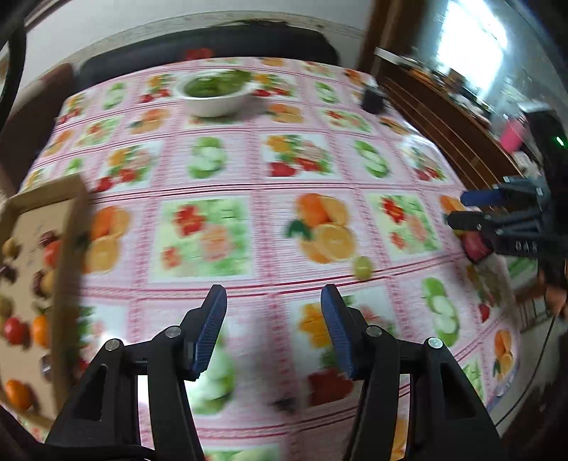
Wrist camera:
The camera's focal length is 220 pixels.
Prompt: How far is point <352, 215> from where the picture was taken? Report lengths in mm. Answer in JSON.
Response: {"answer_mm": 240}

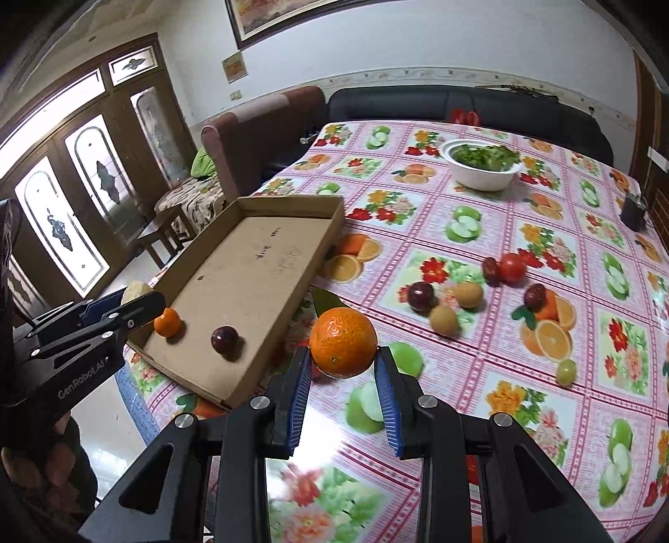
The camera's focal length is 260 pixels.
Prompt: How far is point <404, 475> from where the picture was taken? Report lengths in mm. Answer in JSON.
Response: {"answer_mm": 142}

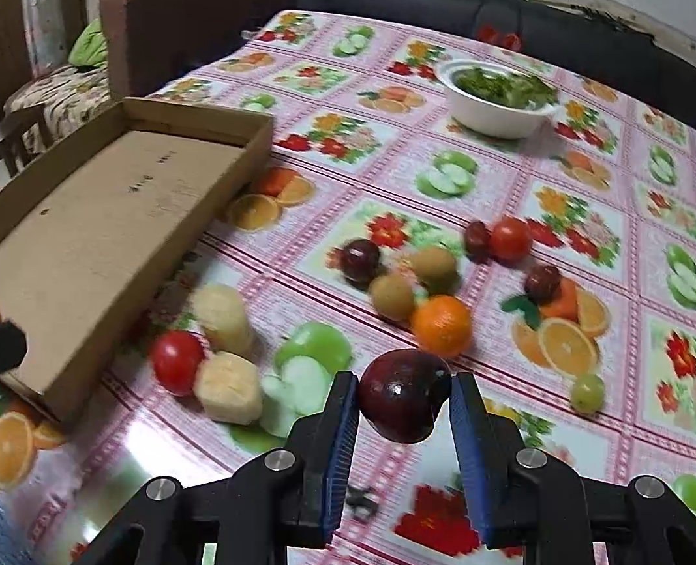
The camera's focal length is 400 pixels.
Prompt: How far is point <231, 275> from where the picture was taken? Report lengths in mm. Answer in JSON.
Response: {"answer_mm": 257}

